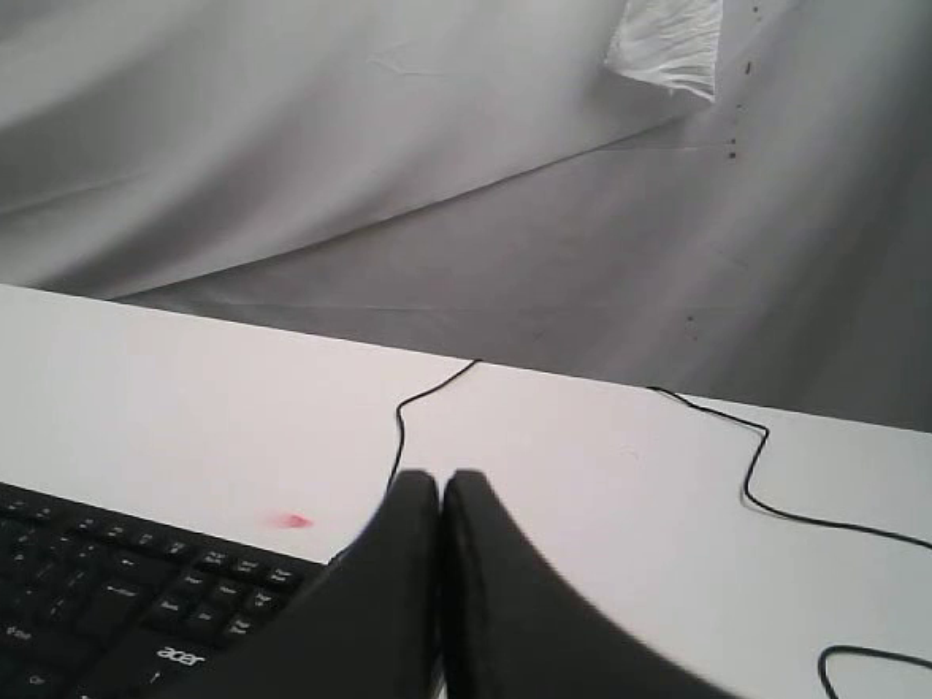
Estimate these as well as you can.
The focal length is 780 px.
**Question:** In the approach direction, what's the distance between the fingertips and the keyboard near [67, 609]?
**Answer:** roughly 0.207 m

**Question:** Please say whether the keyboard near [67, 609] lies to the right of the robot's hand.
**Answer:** no

